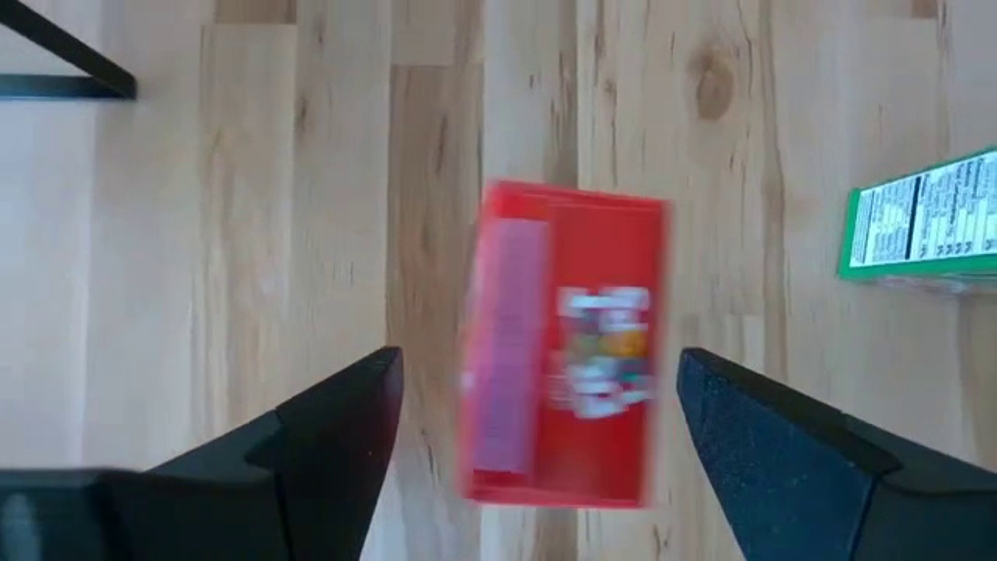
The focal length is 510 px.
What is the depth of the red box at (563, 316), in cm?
11.3
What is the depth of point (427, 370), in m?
0.233
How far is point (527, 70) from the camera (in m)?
0.239
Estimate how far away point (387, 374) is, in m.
0.092
